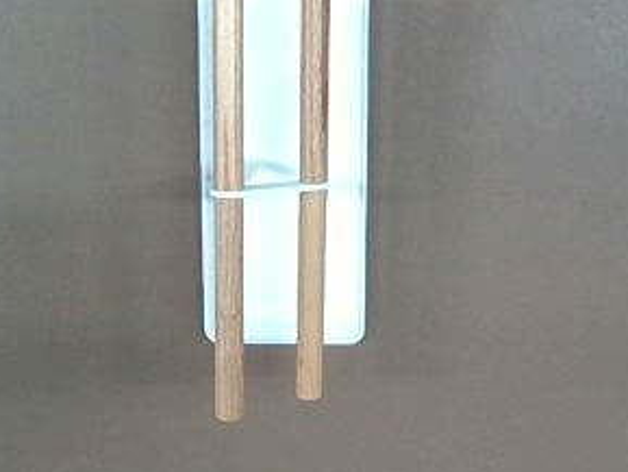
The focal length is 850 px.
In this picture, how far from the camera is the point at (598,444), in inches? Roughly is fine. 23
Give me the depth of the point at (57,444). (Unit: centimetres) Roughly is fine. 59
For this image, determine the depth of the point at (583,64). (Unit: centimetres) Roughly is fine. 53
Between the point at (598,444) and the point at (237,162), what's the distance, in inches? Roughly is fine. 13
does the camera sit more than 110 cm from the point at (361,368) No
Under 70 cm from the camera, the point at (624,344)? Yes
